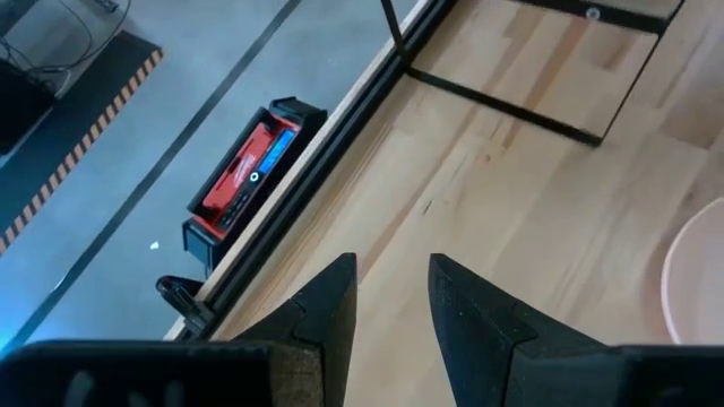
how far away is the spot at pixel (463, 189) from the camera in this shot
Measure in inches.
13.3 inches
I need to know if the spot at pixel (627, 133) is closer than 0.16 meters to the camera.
No
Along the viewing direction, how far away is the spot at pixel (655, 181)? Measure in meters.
0.292 meters
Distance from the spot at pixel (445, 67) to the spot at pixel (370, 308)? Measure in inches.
10.3 inches
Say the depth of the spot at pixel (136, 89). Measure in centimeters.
199.5 centimeters
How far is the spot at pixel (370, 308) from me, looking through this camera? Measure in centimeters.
32.3 centimeters
